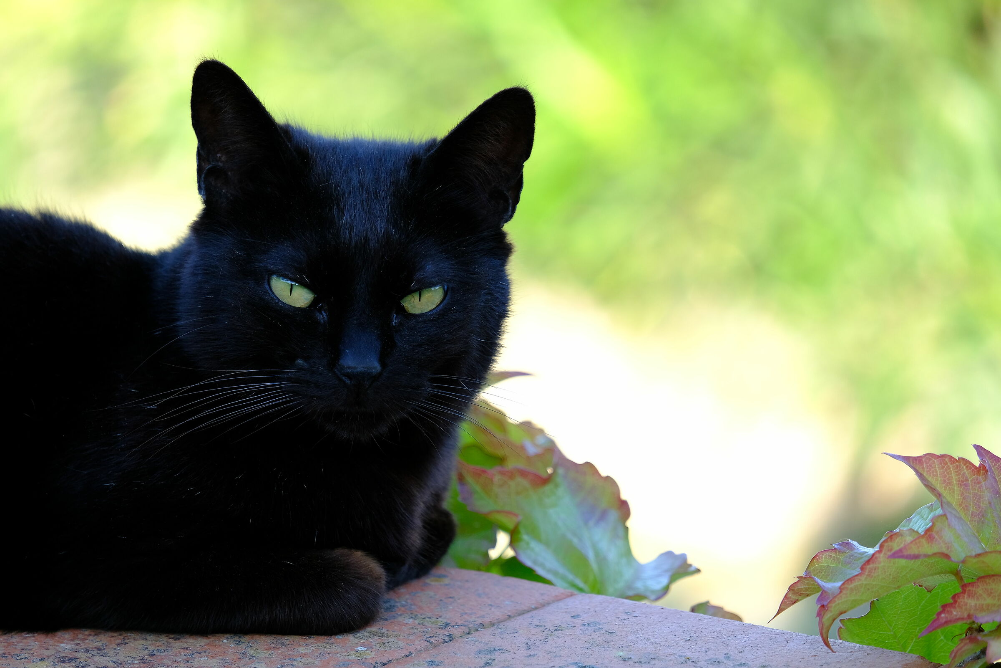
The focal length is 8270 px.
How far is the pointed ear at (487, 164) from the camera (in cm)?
260.0
